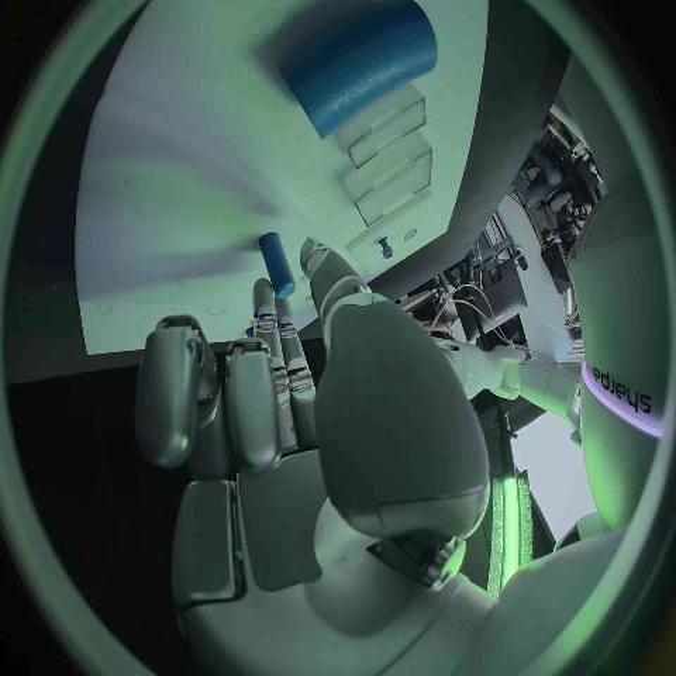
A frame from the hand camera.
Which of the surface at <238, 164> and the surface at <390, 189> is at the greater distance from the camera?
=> the surface at <390, 189>
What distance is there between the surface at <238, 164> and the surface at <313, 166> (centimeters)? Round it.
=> 5 centimetres
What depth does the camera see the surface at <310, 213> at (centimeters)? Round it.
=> 14 centimetres
